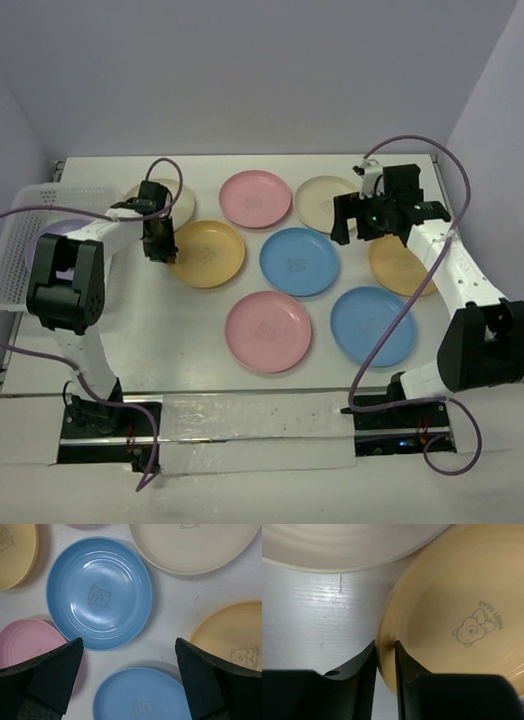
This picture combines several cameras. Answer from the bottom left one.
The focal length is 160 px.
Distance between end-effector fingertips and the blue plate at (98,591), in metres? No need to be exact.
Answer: around 0.18 metres
